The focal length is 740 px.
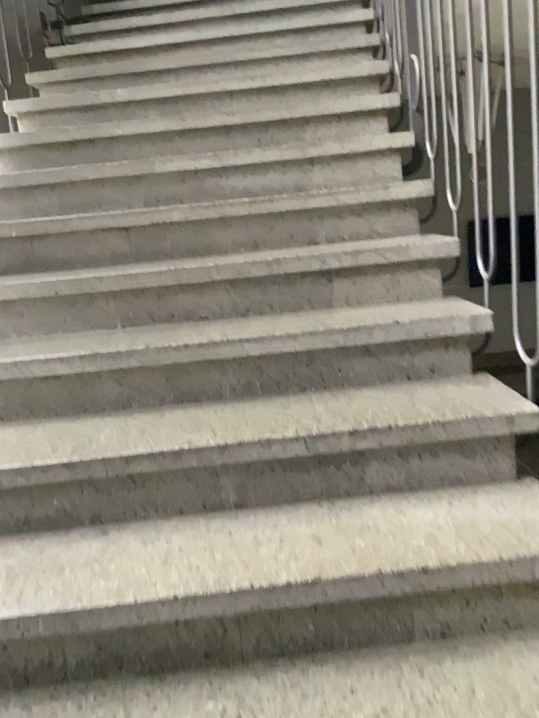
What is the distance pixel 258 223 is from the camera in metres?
2.35

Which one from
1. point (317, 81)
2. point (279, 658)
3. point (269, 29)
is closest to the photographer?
point (279, 658)

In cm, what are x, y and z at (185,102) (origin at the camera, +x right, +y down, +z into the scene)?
(-36, -109, 316)

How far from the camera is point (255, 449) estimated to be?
1.53m

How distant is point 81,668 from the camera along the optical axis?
1.29 metres

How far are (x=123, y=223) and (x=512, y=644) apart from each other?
1684 mm

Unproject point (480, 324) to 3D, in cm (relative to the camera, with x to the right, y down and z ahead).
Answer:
(52, -9, 184)

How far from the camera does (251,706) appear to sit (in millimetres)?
1203

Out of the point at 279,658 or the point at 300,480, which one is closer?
the point at 279,658

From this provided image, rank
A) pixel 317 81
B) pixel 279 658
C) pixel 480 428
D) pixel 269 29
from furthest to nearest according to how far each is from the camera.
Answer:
pixel 269 29 > pixel 317 81 > pixel 480 428 > pixel 279 658

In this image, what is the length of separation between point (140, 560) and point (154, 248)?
3.80 feet

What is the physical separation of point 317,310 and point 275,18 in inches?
96.3

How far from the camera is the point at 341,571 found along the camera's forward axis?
1.28 metres

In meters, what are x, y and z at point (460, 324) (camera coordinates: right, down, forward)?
(0.47, -0.08, 1.81)

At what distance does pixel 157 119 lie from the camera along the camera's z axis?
3.01m

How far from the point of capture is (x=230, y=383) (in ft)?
5.96

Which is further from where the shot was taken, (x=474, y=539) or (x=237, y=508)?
(x=237, y=508)

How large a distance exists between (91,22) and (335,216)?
252 centimetres

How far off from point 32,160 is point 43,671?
2120 millimetres

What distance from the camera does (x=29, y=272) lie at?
228cm

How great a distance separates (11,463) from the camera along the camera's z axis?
154cm

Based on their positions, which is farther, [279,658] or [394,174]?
[394,174]

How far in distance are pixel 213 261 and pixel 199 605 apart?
107 cm
